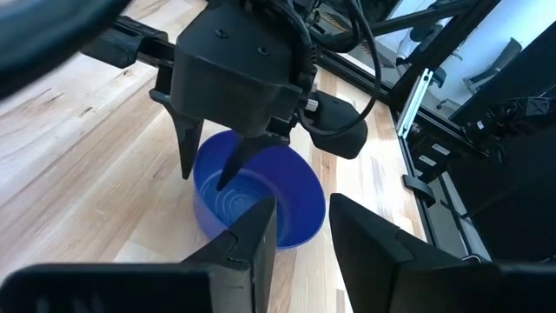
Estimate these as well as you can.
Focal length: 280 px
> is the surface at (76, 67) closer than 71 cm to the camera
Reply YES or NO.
YES.
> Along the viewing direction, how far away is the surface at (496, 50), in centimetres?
The depth is 326.4 cm.
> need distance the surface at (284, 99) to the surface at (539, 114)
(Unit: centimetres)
72.4 cm
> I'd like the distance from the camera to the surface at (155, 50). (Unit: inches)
I'd estimate 7.2 in.
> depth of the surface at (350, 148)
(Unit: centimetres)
Around 18.9 cm.
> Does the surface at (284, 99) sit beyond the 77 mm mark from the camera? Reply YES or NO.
YES.
